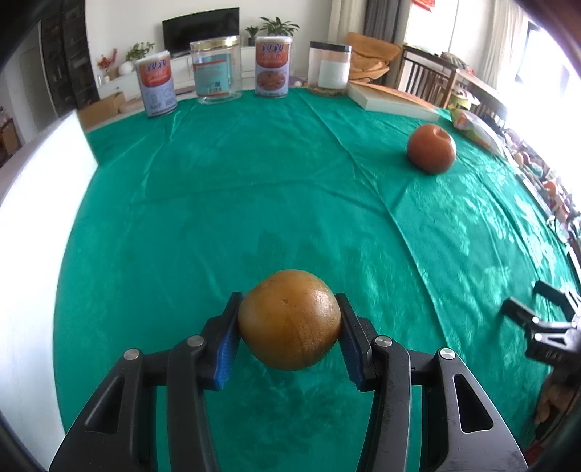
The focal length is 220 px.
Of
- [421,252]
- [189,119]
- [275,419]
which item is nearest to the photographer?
[275,419]

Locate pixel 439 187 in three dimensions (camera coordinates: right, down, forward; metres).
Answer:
(0.189, -0.065, 0.226)

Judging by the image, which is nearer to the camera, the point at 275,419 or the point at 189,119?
the point at 275,419

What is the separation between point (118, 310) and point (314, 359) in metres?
0.14

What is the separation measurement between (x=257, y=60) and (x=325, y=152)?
241 mm

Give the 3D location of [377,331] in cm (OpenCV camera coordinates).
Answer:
(5.9, 6.0, 13.0)

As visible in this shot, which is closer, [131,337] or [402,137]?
[131,337]

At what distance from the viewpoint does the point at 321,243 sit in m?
0.17

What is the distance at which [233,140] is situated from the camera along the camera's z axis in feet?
0.82

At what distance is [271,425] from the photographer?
0.310 feet

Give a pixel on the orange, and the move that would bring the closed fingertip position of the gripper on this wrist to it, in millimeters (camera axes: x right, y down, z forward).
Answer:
[289,320], offset (1, -4, -48)

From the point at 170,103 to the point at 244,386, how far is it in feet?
1.40

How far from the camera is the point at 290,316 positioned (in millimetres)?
83

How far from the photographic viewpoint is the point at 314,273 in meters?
0.15

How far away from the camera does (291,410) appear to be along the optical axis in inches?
3.96

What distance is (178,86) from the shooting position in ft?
6.14

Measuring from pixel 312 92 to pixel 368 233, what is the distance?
0.36 metres

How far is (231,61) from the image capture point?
0.28 m
